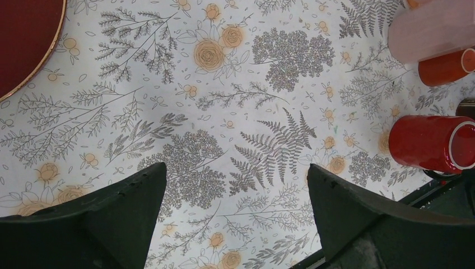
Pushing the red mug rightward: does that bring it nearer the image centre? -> No
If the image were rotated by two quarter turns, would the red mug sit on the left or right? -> Left
